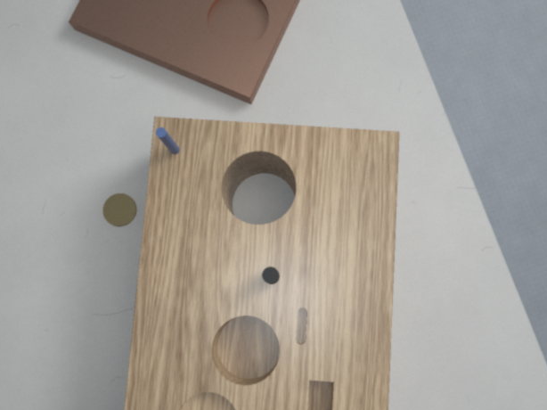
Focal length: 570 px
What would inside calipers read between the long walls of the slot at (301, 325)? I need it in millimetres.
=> 6
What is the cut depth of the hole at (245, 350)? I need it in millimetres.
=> 26
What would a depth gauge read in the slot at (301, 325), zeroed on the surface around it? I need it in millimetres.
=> 7
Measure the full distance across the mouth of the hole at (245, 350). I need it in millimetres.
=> 39
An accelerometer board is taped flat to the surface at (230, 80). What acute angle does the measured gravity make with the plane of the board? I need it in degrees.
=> 90
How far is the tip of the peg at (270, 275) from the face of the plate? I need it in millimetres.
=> 18
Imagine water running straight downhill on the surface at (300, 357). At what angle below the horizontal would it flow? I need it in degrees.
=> 0
